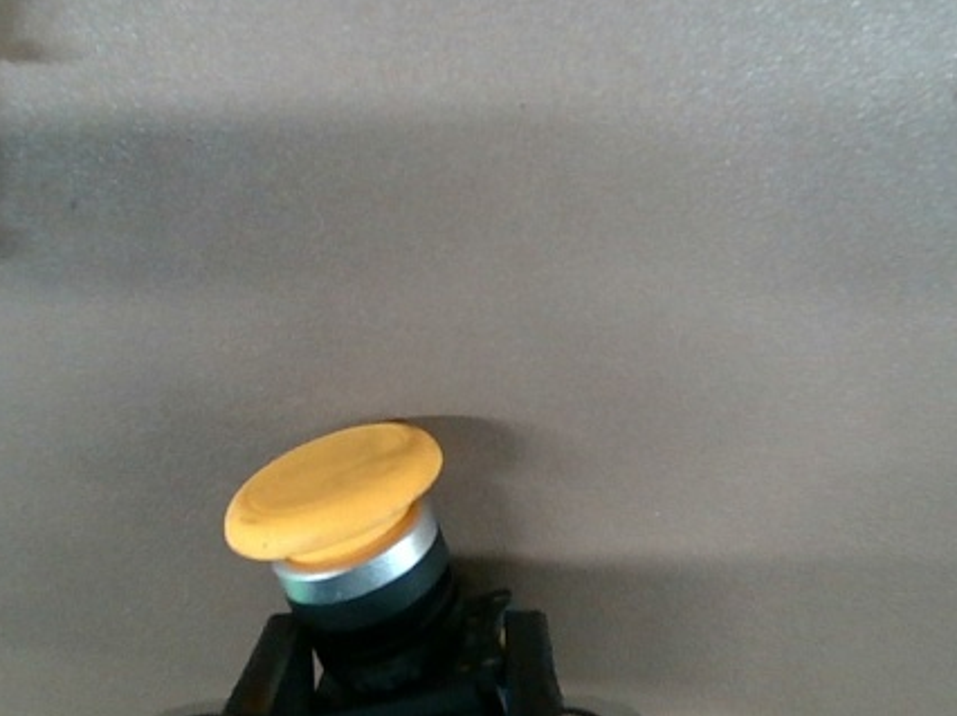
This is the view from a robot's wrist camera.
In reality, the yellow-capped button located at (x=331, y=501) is 3.8 centimetres wide.
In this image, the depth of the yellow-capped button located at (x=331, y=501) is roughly 14.0 centimetres.
